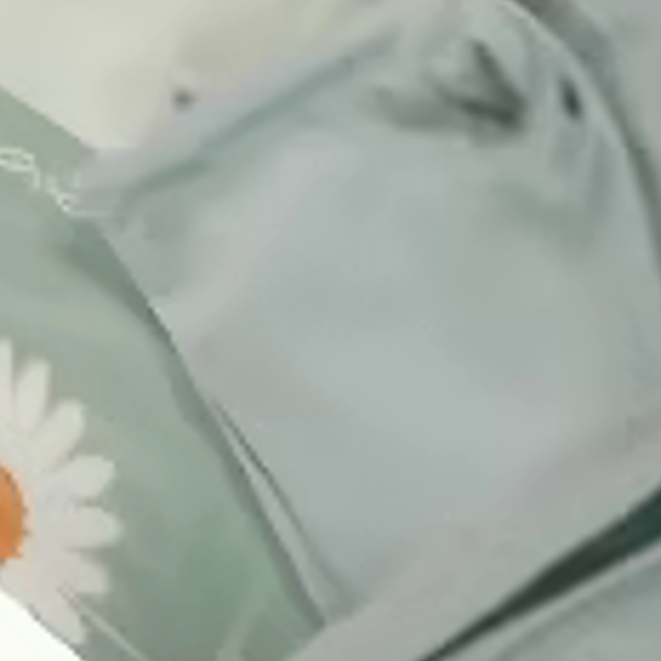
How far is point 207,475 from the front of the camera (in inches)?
17.62

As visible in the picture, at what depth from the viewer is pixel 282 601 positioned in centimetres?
43.1

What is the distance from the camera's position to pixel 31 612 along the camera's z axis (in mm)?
488

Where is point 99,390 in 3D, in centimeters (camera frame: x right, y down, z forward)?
(-8.4, 2.2, 47.2)

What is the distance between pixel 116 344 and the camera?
1.536ft

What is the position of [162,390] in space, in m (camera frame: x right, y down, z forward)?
(-0.059, 0.021, 0.458)

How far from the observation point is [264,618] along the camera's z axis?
0.434 m

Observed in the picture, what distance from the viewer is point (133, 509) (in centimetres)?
46.3

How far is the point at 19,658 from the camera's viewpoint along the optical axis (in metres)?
0.490

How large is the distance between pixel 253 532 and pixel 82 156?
5.92 inches

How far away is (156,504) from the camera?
45.9 centimetres

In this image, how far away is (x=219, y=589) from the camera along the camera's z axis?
1.456 feet

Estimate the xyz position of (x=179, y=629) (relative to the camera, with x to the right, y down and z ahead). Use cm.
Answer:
(-5.3, 10.6, 45.3)
